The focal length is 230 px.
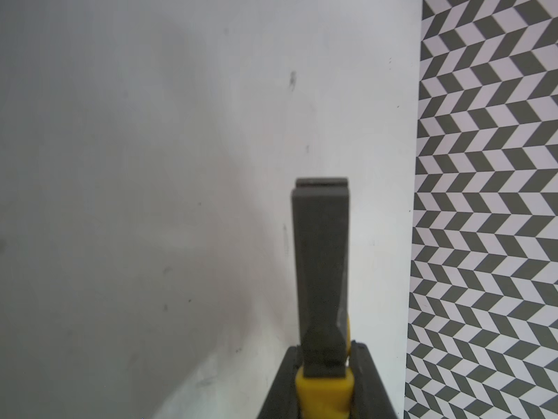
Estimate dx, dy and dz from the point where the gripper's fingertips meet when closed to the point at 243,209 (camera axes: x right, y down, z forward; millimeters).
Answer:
(-32, -53, 22)

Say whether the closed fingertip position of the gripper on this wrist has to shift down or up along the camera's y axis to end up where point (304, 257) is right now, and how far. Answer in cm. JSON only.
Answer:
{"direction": "up", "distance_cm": 4.2}

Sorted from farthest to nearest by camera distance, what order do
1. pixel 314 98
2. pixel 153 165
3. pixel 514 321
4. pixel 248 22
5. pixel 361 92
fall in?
pixel 514 321 > pixel 361 92 > pixel 314 98 > pixel 248 22 > pixel 153 165

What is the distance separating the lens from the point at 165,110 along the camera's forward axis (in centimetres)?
8.8

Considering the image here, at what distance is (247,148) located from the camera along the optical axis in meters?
0.11

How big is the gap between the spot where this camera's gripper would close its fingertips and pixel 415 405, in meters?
0.46

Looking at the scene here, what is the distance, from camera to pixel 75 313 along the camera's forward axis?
7.5cm

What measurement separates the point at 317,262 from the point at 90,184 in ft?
0.23

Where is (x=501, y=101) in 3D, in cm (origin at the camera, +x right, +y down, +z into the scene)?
(27.0, -12.3, 25.7)

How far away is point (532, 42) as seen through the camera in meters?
0.23

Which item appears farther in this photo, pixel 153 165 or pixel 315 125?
pixel 315 125

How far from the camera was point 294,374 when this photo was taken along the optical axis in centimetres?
7.2

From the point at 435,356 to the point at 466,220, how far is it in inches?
8.63

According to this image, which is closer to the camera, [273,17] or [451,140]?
[273,17]

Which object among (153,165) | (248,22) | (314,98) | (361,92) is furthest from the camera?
(361,92)

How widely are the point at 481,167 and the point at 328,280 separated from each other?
0.34 meters

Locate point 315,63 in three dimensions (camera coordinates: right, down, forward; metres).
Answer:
(0.026, -0.091, 0.156)

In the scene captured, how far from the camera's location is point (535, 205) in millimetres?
241

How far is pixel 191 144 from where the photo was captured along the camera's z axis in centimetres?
9.5

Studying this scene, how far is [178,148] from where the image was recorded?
0.300ft

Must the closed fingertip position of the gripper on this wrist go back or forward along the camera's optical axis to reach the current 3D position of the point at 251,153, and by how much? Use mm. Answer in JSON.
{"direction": "forward", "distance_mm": 24}

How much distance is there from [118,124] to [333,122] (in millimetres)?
139

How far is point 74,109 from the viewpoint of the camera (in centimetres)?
7.3

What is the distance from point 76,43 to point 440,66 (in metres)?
0.39

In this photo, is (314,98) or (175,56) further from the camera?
(314,98)

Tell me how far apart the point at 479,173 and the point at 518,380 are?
0.882 feet

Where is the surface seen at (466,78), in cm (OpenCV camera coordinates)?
(24.4, -16.0, 28.2)
